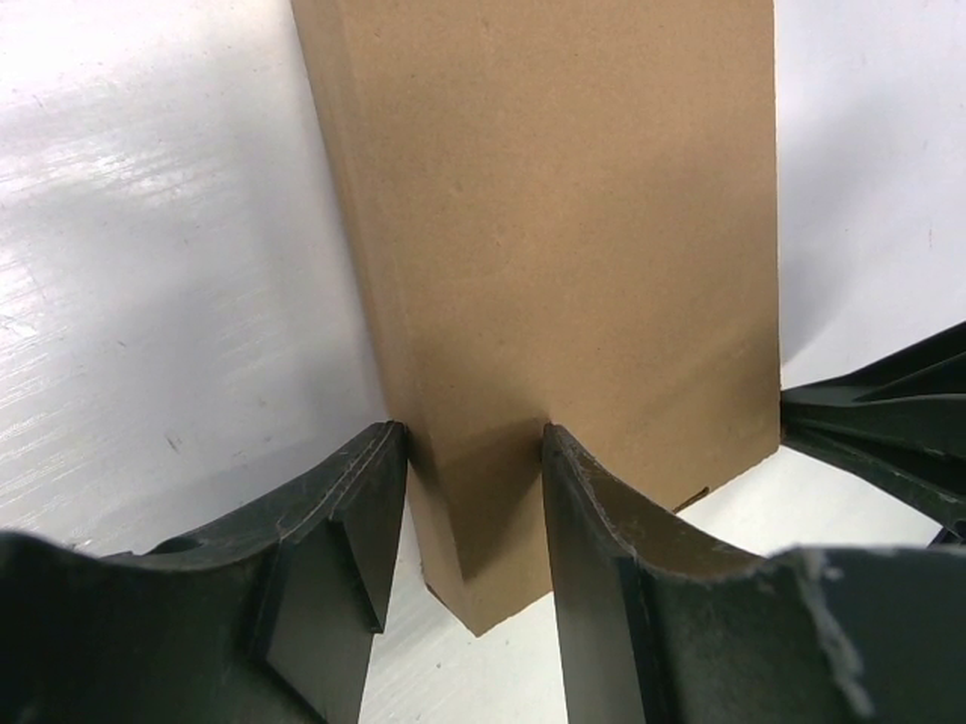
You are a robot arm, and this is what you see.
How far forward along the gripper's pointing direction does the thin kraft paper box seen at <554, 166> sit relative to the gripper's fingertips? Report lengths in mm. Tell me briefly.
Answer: About 43 mm along the axis.
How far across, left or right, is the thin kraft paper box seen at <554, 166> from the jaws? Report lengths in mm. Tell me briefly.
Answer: Close to 21 mm right.
